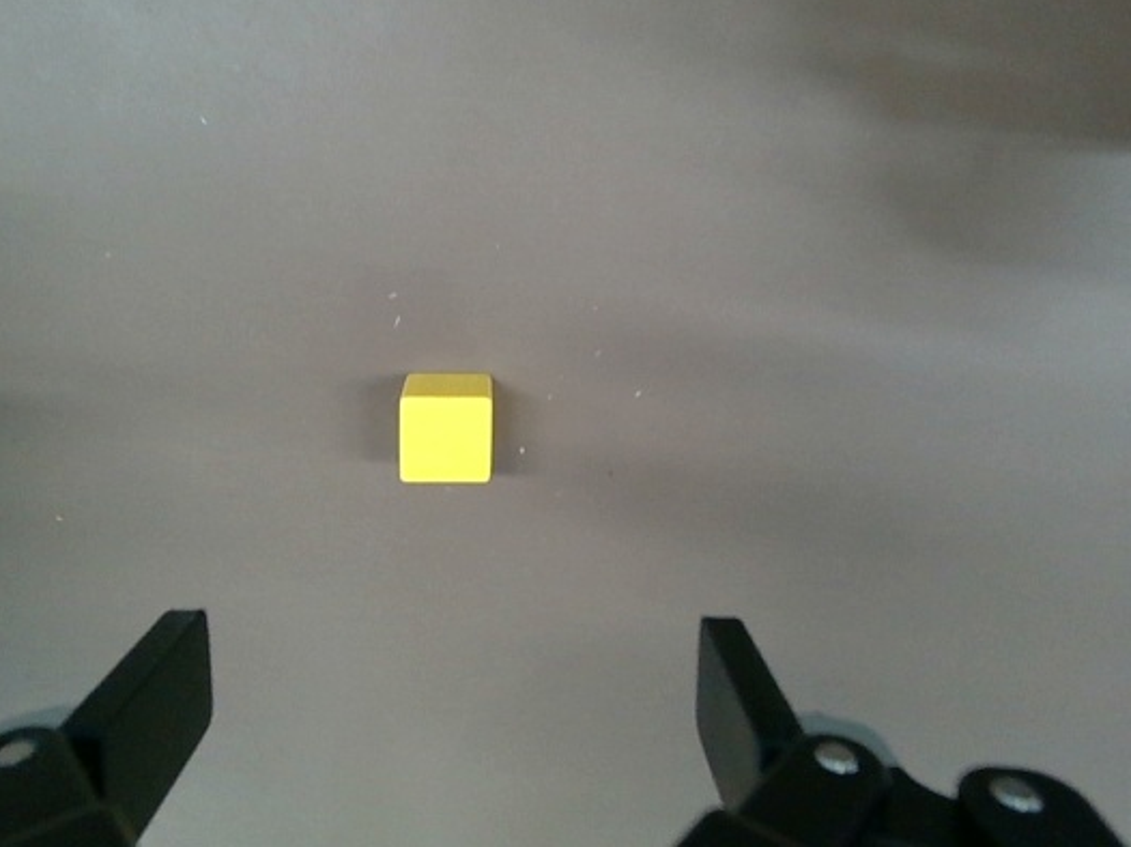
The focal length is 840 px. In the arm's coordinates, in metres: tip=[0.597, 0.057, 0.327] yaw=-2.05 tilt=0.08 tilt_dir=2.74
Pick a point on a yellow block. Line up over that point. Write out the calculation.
Yellow block: at (448, 407)
Spot straight below the gripper: (489, 329)
Error right in the image: about -0.022 m
Error up in the image: about -0.033 m
Image right, in the arm's axes = (cos(yaw), sin(yaw)) = (cos(-2.05), sin(-2.05)) = (-0.461, -0.887)
Image up, in the arm's axes = (-sin(yaw), cos(yaw)) = (0.887, -0.461)
Move = error right * image right + error up * image up = -0.022 * (-0.461, -0.887) + (-0.033) * (0.887, -0.461) = (-0.019, 0.035) m
Goal = tip + move = (0.597, 0.057) + (-0.019, 0.035) = (0.578, 0.092) m
Length of the move = sqrt((-0.019)^2 + 0.035^2) = 0.040 m
Lined up to begin with (within 0.02 m)? 0.040 >= 0.02, so no
